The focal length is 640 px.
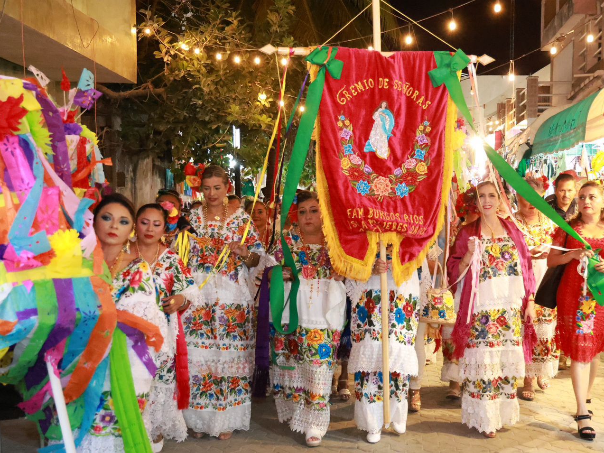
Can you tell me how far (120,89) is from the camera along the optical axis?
796 centimetres

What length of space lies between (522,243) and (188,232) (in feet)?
8.18

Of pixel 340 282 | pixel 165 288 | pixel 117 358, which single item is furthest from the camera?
pixel 340 282

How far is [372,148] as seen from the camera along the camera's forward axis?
4.46m

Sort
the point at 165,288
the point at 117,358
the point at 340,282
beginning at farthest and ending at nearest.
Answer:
1. the point at 340,282
2. the point at 165,288
3. the point at 117,358

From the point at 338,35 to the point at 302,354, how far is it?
8596 mm

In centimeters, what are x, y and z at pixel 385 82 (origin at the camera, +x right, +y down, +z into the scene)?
(59, -101, 447)

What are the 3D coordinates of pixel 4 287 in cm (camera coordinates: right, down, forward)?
(-110, 23, 239)

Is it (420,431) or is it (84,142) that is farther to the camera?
(420,431)

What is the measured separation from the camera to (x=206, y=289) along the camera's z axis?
4664mm

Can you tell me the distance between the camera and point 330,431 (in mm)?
4717

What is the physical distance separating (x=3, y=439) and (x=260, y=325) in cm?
199

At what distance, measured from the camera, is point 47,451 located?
116 inches

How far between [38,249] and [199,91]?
17.7 ft

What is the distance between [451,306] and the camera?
4.63 meters

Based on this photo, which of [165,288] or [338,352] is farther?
[338,352]

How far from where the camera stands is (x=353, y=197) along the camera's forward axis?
438 cm

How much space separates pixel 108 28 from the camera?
6.86 metres

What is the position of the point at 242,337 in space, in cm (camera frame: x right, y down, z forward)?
(-44, 81, 471)

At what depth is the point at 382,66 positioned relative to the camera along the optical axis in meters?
4.48

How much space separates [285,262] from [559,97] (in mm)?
17891

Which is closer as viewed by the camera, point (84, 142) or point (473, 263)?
point (84, 142)

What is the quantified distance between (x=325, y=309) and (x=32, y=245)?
95.0 inches
